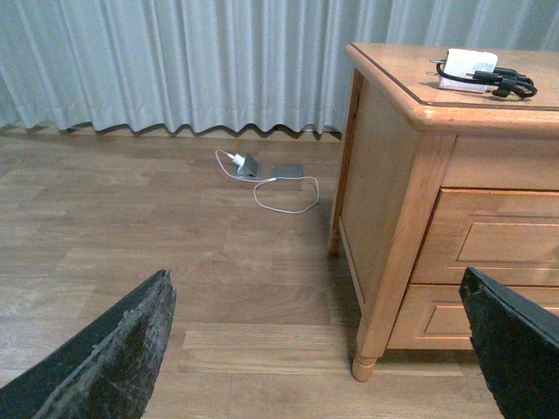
### what's the forward distance to the charger at column 504, row 84 from the fingertips along the tool axis
Answer in a sentence.
The forward distance from the fingertips along the tool axis to the charger at column 504, row 84 is 10.9 in.

### Report the depth value at the white block at column 467, row 63. Answer in a sentence.
The white block at column 467, row 63 sits 14.0 in from the camera.

### wrist camera vertical offset from the gripper's centerline to the white block at column 467, row 63
Answer in a sentence.
The vertical component of the white block at column 467, row 63's offset from the gripper axis, in the wrist image, is 1.1 in up.

### I need to point straight at the charger at column 504, row 84. How much left/right, how much up/down? Answer in a sentence.
Aligning the claw with the charger at column 504, row 84 in the gripper frame takes 8.3 in to the right and 0.5 in up.

### left or right to line up w/ the white block at column 467, row 63? Answer in a sentence.
The white block at column 467, row 63 is positioned to the gripper's right.

